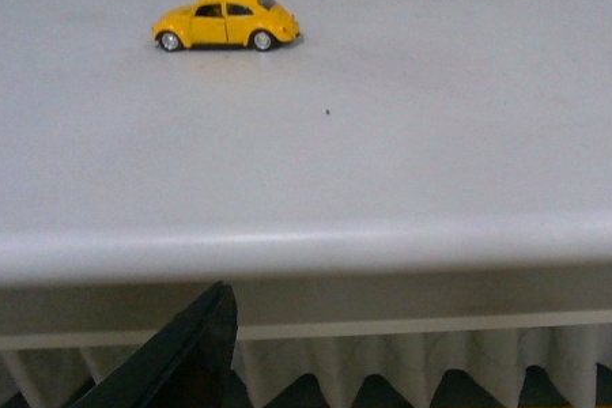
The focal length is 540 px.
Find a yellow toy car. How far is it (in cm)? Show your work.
Location: (230, 15)
Edges: (161, 19), (295, 19)
Size in the image = 295 - 161 = 134 px
Real size ≈ 11.4 cm
Distance from the camera = focal length · real size / size in the image = 540 · 11.4 / 134 = 45.9 cm
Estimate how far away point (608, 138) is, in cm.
33.4
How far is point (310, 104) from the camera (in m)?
0.38
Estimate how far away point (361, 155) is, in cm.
32.0
